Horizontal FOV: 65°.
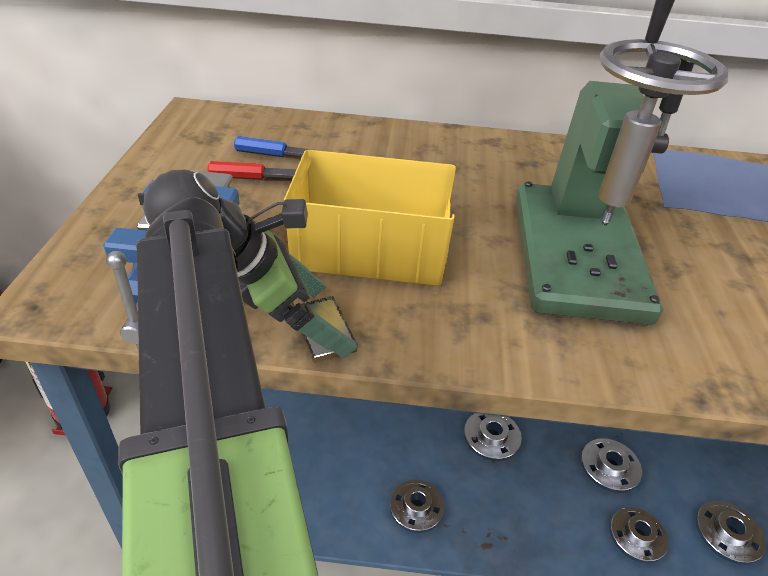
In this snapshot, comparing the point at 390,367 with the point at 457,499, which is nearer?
the point at 390,367

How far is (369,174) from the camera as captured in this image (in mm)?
943

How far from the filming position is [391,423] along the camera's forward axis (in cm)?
147.7

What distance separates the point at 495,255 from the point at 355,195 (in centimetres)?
24.6

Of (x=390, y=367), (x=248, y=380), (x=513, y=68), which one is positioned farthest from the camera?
(x=513, y=68)

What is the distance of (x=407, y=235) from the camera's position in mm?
834

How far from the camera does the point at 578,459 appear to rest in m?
1.430

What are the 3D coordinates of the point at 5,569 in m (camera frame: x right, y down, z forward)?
(-0.882, 0.656, 1.393)

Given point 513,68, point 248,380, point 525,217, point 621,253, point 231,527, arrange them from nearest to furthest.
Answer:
point 231,527 < point 248,380 < point 621,253 < point 525,217 < point 513,68

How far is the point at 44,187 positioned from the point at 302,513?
5.190ft

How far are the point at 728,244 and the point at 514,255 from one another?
38.4 cm

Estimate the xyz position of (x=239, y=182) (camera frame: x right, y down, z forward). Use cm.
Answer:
(-26.1, -19.0, 107.9)

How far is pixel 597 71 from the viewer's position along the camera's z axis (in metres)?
1.261

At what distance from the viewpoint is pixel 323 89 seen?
4.404 ft

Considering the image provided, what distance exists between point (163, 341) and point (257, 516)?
0.156 m

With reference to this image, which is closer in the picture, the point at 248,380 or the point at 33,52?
the point at 248,380

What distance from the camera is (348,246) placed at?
85.8cm

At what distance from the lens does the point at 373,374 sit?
0.756 meters

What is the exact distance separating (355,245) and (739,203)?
0.764 m

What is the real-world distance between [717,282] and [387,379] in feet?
1.859

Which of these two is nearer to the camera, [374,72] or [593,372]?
[593,372]

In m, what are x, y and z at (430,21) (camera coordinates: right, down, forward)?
(0.092, -0.529, 1.187)

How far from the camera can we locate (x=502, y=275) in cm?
92.2
